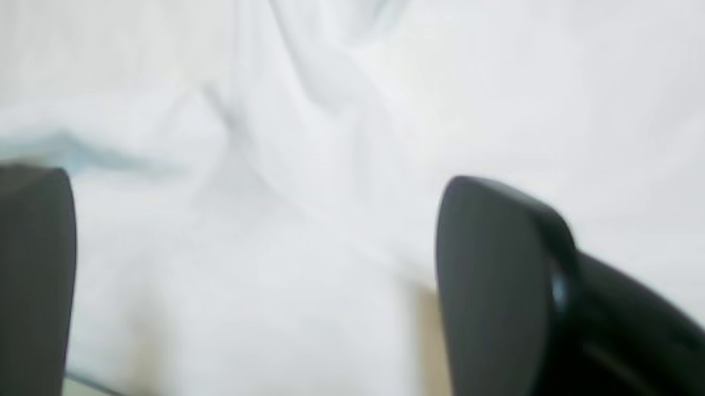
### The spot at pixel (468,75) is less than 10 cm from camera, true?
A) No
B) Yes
A)

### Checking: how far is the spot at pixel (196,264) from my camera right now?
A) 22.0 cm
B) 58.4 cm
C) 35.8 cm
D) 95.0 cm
A)

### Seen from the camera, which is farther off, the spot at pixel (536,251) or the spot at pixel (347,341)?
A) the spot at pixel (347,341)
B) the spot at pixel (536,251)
A)

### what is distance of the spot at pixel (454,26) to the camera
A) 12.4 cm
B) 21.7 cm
B)

